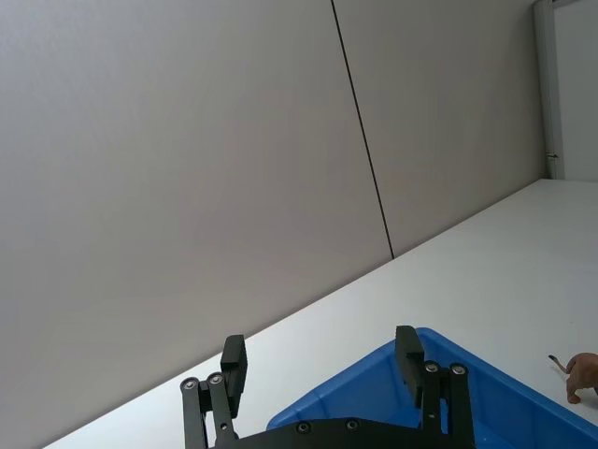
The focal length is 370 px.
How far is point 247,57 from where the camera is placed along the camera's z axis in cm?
49.8

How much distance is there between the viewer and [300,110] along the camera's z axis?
54.2cm

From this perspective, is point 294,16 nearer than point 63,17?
No

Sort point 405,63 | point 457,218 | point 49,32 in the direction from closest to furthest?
point 49,32
point 405,63
point 457,218

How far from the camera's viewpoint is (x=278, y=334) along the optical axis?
0.538 metres

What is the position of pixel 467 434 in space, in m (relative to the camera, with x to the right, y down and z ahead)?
(0.058, 0.075, 0.127)

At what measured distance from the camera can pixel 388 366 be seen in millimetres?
338

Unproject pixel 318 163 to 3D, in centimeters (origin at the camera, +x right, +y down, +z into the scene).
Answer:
(2.7, -8.5, 56.8)

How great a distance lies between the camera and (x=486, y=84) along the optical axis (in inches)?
26.71

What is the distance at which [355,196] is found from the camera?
23.88 inches

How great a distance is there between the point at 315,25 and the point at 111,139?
32.3 centimetres

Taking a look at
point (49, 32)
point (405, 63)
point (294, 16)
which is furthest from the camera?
point (405, 63)

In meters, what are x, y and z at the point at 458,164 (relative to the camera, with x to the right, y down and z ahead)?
(0.296, -0.102, 0.687)

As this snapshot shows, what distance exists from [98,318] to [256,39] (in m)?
0.418

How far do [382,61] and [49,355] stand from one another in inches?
24.37

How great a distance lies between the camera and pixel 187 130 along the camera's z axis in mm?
478

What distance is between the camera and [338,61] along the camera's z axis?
0.556 metres

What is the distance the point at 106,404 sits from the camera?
47.6 centimetres

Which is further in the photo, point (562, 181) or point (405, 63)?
point (562, 181)

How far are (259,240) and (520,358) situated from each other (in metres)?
0.351

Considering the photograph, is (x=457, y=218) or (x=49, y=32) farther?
(x=457, y=218)

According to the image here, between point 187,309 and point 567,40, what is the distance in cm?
77.6

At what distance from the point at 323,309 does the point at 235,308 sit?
0.133 m
